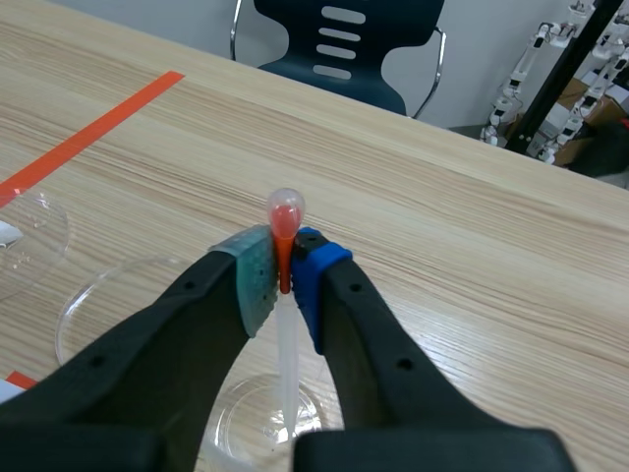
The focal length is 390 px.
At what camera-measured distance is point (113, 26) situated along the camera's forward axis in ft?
1.560

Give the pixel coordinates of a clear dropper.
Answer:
(286, 295)

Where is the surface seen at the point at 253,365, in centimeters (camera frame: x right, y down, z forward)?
(-4.0, 7.8, 22.8)

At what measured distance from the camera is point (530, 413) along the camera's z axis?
23.8 centimetres

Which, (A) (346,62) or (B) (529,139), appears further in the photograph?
(B) (529,139)

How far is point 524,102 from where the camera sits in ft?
5.330

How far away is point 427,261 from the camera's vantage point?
12.08 inches

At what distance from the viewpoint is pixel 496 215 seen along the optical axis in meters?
0.358

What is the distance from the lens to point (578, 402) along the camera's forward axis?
0.249 m

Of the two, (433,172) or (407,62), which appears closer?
(433,172)

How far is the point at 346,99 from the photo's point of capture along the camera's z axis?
45.0 centimetres

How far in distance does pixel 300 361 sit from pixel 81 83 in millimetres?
359

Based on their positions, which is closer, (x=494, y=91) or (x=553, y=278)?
(x=553, y=278)

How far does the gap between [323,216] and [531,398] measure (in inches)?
7.65

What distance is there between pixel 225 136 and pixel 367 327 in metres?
0.329

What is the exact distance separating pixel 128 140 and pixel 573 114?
179.8cm

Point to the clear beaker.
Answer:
(257,425)

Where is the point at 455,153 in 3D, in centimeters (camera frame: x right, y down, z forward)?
(14.6, -8.7, 41.5)

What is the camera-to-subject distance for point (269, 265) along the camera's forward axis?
12.0 cm
